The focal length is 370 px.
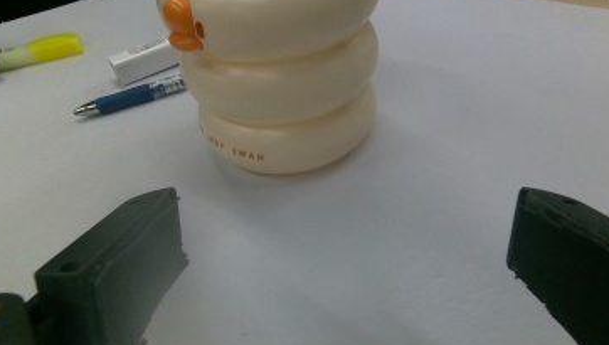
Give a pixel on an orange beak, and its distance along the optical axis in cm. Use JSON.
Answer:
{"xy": [180, 17], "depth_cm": 14.1}

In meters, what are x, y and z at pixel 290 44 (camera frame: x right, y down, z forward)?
(-0.006, -0.050, 0.144)

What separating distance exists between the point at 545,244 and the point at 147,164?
0.660 feet

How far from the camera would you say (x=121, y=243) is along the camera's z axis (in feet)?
0.225

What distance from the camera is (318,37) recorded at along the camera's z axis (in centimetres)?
14.7

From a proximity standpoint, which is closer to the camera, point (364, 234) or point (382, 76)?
point (364, 234)

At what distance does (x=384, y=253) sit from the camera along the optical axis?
0.511 ft

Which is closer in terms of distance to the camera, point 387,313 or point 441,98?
point 387,313

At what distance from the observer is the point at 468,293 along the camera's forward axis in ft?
0.455

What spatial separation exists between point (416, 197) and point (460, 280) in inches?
1.82

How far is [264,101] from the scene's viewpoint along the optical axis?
0.522ft

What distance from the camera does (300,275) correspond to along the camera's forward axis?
0.152 m

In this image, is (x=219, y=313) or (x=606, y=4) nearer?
(x=219, y=313)

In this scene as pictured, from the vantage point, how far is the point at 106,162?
222 millimetres

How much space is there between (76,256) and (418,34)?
312 mm

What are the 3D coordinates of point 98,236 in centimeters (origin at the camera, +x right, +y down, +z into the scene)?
(-4.0, 1.3, 7.1)

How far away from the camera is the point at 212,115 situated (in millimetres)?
183

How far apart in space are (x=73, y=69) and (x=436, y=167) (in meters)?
0.315
